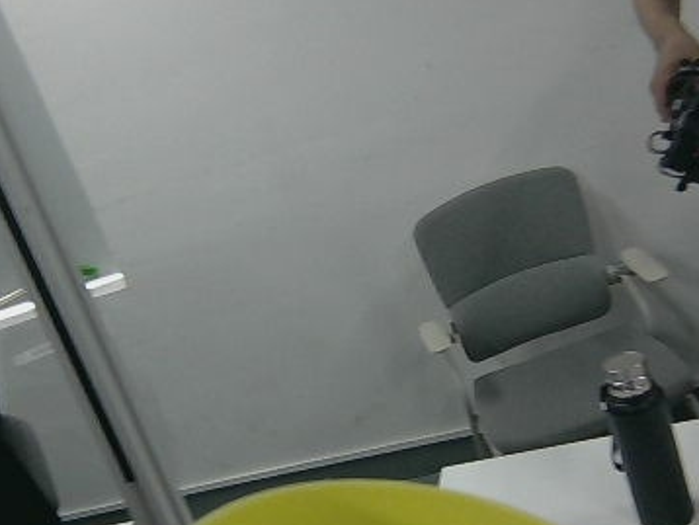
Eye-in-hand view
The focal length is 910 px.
What is the depth value of the spot at (x=370, y=260), in metres? Number only.
2.56

From this vantage point, how far off is the spot at (x=278, y=221), in metres? Number only.
2.56

Can you tell me whether the spot at (x=332, y=86) or the spot at (x=293, y=459) is closer to the camera?
spot at (x=332, y=86)

dist the spot at (x=293, y=459) to the spot at (x=332, y=86), in metres? Number only.
1.18

Can you measure the spot at (x=370, y=260) to the spot at (x=424, y=73), in metres? Number only.
0.54

I need to know if the spot at (x=424, y=73) is closer than 4.9 metres to the camera. Return a boolean.
true

